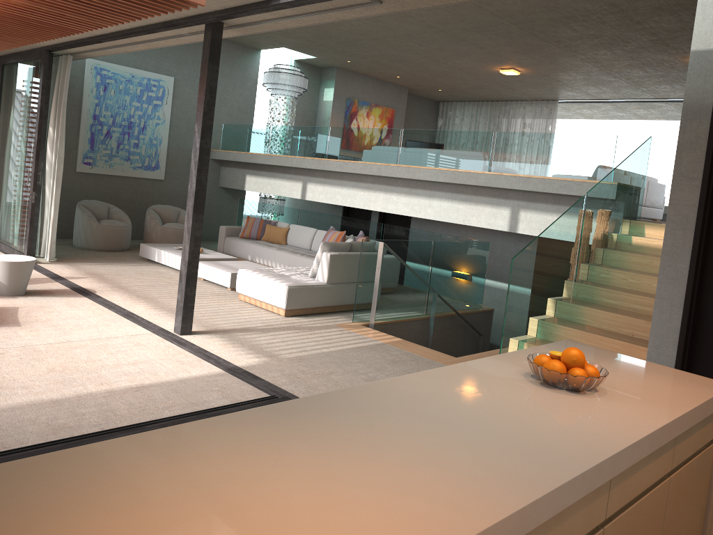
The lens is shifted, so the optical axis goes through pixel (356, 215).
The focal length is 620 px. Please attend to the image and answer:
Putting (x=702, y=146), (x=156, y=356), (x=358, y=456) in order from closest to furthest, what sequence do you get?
(x=358, y=456), (x=702, y=146), (x=156, y=356)

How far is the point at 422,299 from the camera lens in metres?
8.06

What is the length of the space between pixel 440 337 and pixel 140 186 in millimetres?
6936

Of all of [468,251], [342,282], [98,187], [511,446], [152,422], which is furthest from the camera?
[98,187]

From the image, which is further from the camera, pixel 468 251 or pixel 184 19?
pixel 468 251

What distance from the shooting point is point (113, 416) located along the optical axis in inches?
153

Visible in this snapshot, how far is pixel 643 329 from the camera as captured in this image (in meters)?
5.53

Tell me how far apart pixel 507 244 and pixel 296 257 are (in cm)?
351

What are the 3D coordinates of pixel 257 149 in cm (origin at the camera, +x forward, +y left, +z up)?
(1226, 198, 132)

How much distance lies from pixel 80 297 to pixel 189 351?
7.39ft

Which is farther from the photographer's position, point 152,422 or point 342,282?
point 342,282

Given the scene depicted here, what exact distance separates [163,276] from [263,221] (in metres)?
2.71

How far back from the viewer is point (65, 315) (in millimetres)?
6080

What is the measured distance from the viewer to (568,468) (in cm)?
170

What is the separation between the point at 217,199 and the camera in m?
13.3

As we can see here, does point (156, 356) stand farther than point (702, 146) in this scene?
Yes

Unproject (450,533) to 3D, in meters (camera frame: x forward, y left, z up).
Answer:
(1.30, -0.20, -0.67)

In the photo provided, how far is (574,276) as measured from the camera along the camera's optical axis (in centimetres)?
680

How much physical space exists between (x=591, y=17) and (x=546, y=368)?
755cm

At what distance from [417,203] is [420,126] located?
8.82m

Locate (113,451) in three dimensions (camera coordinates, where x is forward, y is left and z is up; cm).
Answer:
(149, 59, -57)

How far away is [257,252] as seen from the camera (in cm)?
1023

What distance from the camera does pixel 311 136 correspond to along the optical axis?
11122mm
